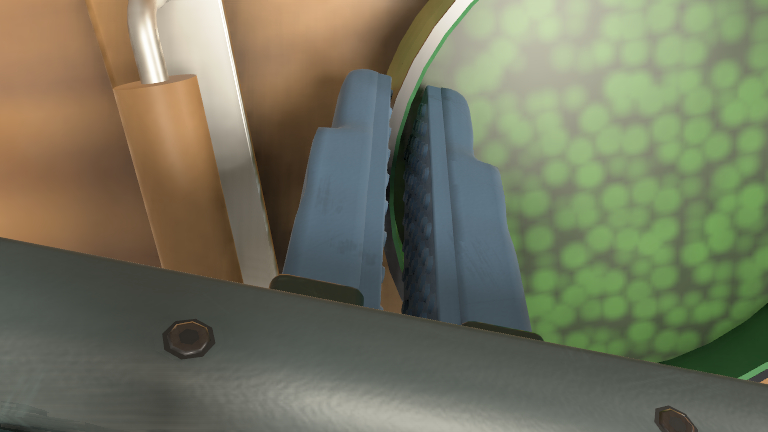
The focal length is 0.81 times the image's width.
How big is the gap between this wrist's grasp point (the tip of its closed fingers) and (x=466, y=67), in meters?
0.020

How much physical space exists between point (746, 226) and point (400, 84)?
10.2cm

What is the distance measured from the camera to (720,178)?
162mm

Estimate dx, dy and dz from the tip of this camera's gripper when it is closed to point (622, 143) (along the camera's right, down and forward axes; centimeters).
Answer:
(5.7, 0.6, 0.7)

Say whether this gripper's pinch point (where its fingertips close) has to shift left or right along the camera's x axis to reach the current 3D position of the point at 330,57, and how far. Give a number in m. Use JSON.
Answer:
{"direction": "left", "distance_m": 0.019}

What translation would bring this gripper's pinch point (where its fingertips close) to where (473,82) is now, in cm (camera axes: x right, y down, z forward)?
(1.8, -0.8, 0.1)

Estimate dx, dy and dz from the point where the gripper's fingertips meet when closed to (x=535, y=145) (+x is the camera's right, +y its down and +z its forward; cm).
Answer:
(3.4, 0.6, 0.7)

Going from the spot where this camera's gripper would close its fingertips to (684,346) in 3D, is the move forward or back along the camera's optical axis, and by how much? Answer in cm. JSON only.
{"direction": "forward", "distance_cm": 3.0}

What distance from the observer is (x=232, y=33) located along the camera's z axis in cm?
18.0

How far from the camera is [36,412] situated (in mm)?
51

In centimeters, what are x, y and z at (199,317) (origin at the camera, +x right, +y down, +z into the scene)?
(-1.8, 1.0, 6.2)

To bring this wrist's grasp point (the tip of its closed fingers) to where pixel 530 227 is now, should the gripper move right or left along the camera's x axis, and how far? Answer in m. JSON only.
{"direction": "right", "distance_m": 0.035}

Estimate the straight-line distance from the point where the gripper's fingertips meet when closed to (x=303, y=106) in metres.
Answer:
0.047

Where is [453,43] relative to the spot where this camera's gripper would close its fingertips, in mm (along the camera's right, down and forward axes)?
(13, -17, -2)

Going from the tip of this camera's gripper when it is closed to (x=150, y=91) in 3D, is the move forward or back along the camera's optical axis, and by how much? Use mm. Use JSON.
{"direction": "back", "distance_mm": 19}

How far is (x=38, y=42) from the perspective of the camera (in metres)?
0.188

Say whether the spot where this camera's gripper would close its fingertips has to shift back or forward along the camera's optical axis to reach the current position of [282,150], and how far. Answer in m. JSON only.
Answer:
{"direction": "forward", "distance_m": 0.042}

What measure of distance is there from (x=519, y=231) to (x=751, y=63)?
0.069 meters

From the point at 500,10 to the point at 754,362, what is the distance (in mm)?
114

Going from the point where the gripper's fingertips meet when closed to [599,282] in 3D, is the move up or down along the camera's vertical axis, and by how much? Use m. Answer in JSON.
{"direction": "down", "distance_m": 0.042}
